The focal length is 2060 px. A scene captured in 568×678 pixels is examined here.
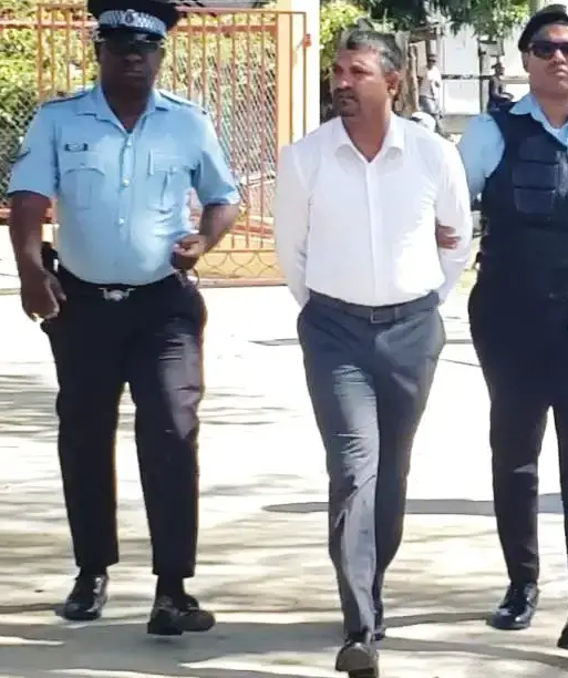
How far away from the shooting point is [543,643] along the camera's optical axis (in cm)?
594

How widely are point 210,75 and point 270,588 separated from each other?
10628mm

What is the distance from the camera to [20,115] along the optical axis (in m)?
19.0

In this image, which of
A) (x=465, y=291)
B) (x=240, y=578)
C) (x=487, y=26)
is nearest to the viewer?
(x=240, y=578)

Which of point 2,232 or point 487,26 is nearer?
point 2,232

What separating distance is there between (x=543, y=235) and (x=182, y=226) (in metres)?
1.05

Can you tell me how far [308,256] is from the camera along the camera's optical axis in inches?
226

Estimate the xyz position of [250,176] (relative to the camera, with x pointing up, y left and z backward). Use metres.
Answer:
(1.32, 0.27, -16.77)

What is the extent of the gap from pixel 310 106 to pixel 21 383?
6.10 meters

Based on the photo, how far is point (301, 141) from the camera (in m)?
5.73

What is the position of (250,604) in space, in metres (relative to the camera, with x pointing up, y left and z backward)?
(-0.83, 0.10, -6.44)

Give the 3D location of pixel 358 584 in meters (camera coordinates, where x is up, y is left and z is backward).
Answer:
(-0.66, -0.20, -5.52)

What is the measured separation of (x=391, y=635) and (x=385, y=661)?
30 centimetres

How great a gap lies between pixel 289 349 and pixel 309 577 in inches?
234

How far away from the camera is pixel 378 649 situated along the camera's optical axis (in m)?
5.83

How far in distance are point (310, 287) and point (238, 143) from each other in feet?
36.0

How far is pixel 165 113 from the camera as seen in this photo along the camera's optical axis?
5974mm

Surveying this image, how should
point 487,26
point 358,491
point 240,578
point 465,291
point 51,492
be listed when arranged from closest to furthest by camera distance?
point 358,491 → point 240,578 → point 51,492 → point 465,291 → point 487,26

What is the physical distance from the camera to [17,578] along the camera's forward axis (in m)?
6.76

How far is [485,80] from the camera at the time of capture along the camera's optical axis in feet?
97.9

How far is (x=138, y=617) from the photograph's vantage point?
20.6ft

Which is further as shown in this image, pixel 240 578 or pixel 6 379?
pixel 6 379
